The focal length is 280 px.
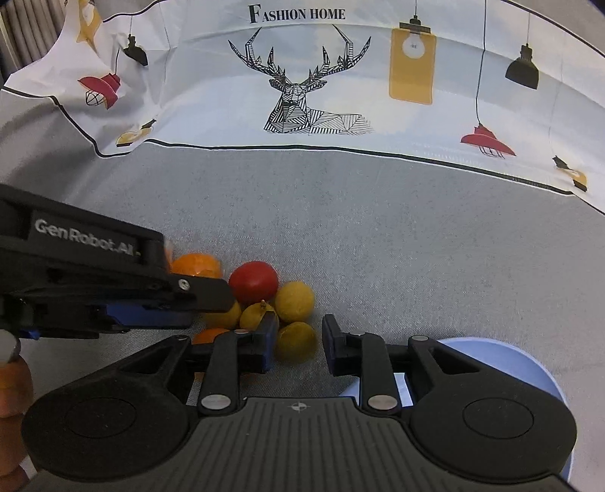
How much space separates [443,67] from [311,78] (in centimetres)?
18.3

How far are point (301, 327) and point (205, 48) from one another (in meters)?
0.395

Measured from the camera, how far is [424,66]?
28.6 centimetres

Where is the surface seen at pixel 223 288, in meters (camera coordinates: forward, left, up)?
(0.140, 0.039, -0.017)

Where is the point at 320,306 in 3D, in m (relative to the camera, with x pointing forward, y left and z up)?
(0.191, -0.014, -0.035)

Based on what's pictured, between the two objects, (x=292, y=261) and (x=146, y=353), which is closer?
(x=146, y=353)

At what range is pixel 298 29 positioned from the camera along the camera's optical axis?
288 mm

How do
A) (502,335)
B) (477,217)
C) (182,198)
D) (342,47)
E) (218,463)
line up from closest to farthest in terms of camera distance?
(218,463) < (502,335) < (477,217) < (182,198) < (342,47)

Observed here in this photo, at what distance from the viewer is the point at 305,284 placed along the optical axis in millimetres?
200

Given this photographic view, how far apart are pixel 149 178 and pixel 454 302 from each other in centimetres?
31.0

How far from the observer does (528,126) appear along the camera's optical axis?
0.909 ft

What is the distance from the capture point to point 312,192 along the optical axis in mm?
244

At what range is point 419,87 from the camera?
11.99 inches

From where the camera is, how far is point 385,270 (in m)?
0.202

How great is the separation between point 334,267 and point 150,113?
1.290ft

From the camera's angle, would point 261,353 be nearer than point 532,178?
Yes

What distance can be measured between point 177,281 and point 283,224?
0.434 feet

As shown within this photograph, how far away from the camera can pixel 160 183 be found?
26.2cm

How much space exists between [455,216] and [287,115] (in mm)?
225

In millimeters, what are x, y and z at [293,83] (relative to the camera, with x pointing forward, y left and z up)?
(336, 9, 232)

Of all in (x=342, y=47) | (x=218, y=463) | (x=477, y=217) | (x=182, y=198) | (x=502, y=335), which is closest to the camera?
(x=218, y=463)

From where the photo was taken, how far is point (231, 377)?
68mm

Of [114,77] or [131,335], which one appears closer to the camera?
[131,335]
